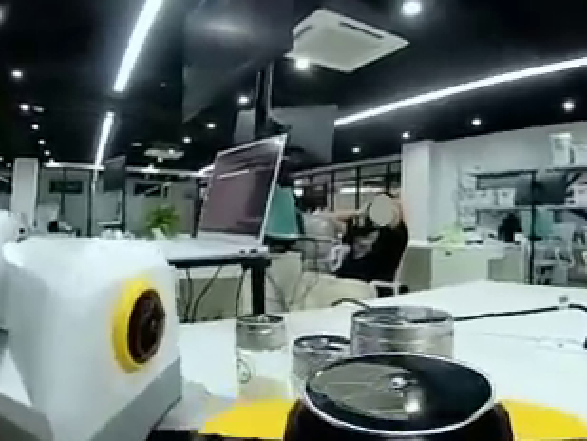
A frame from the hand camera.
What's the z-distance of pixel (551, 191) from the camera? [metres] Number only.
3.26

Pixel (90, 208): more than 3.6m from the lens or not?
Yes.

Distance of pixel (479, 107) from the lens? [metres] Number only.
5.23

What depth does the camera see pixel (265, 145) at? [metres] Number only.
0.91

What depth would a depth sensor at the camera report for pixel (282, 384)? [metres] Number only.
0.32

